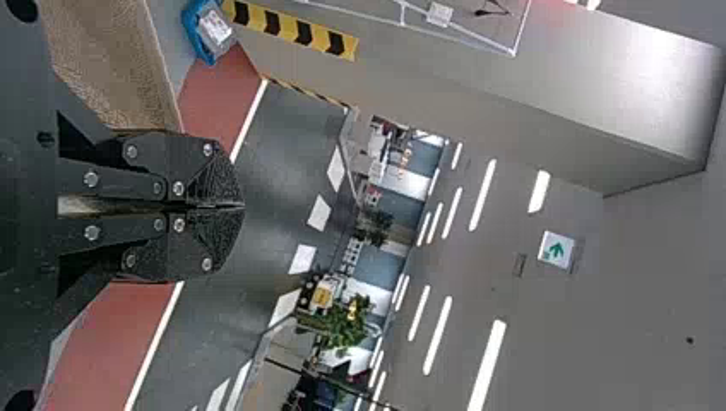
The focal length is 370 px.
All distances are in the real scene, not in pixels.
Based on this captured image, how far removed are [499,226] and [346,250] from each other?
979.8cm

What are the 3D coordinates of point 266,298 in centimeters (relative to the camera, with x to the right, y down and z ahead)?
(-150.4, 139.5, 545.8)

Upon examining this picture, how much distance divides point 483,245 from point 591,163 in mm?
3123

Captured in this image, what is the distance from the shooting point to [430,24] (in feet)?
6.597

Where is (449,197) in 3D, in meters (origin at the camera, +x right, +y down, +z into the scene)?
(2.145, -0.164, 9.877)

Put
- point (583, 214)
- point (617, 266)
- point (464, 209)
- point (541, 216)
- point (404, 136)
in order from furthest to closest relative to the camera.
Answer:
point (404, 136)
point (464, 209)
point (541, 216)
point (583, 214)
point (617, 266)

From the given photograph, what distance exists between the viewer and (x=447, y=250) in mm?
7702

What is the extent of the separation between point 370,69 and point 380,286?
12483mm

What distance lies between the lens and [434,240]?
32.003 ft

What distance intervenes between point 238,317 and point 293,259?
6.464 feet

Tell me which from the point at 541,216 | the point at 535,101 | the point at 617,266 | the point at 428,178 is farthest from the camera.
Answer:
the point at 428,178

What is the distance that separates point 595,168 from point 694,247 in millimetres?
708

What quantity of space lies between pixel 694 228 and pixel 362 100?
1.988 metres

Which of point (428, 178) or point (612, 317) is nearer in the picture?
point (612, 317)

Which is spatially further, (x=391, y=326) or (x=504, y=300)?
(x=391, y=326)

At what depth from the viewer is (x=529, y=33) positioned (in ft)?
6.506

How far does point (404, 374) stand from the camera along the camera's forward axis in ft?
24.419

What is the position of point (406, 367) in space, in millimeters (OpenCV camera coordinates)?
(775, 3325, 7542)

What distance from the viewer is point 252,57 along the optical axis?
2.501 meters

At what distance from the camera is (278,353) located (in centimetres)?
756.0

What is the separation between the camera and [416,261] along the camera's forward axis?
11442mm

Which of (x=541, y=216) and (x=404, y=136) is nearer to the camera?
(x=541, y=216)

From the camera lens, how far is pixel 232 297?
13.157 feet
